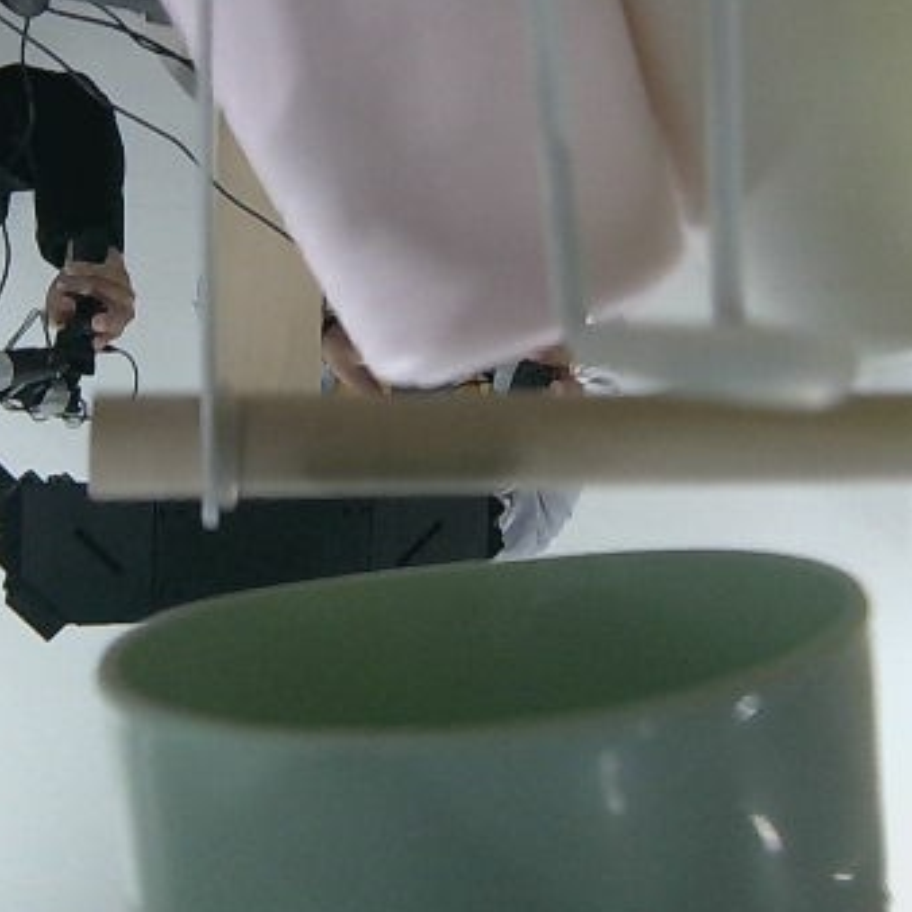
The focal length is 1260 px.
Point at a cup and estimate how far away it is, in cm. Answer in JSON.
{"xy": [603, 735], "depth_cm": 11.0}
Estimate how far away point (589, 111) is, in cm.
19.9
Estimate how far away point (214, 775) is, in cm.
11.3
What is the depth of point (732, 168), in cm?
17.7
